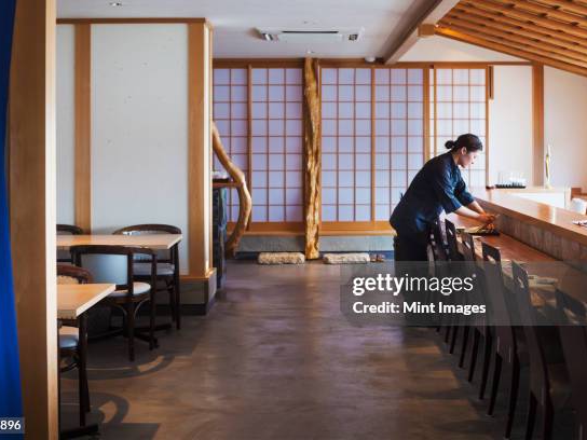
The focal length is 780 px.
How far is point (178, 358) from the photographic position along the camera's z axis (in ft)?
15.3

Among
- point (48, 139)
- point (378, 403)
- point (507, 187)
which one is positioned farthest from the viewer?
point (507, 187)

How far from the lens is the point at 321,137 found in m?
9.55

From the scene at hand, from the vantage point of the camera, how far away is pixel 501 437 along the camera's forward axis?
330cm

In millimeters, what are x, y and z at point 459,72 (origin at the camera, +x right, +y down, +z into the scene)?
(2031, -1806, 9590)

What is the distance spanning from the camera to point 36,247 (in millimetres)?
2549

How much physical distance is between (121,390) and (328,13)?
368cm

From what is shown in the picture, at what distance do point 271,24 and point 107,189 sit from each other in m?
2.08

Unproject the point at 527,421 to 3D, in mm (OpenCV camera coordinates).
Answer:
(976, 841, 3271)

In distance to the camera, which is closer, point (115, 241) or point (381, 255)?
point (115, 241)

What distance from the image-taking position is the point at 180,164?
20.1 ft

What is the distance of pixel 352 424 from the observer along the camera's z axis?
3481 mm

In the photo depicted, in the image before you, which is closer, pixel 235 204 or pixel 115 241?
pixel 115 241

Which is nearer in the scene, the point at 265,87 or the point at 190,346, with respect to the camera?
the point at 190,346

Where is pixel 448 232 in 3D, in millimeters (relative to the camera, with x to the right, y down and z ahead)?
(938, 75, 4739)

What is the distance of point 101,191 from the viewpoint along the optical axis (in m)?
6.16

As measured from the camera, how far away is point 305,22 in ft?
22.3

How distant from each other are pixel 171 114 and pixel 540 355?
398cm

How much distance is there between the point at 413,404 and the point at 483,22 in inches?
223

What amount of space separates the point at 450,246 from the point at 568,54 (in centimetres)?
507

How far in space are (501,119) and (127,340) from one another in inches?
244

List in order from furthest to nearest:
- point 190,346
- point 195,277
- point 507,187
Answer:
point 507,187, point 195,277, point 190,346

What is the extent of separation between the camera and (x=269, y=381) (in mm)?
4178
